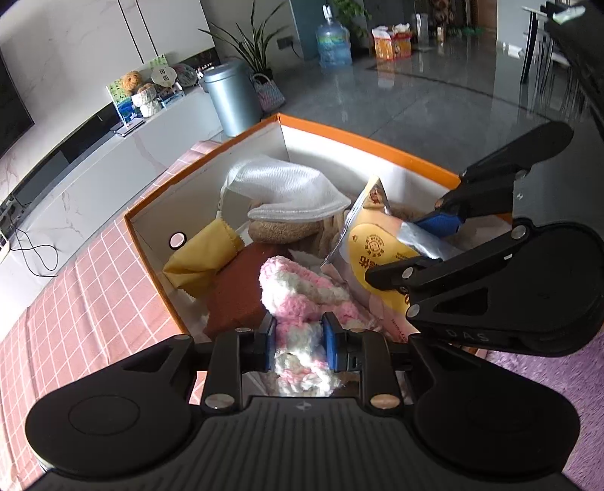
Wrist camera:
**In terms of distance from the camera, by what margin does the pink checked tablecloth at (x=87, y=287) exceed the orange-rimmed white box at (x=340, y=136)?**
6.8 centimetres

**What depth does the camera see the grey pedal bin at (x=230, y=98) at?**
123.9 centimetres

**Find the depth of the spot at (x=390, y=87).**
153.7 centimetres

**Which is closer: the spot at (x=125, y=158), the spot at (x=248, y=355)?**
The spot at (x=248, y=355)

